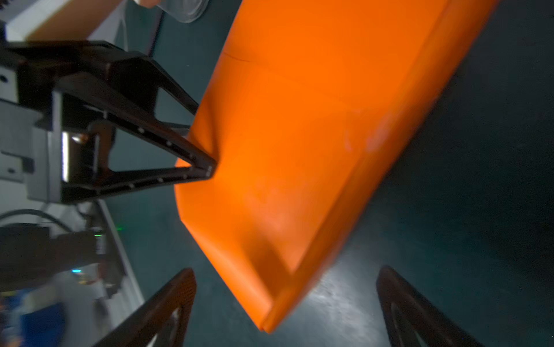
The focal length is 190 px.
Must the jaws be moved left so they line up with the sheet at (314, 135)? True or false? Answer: false
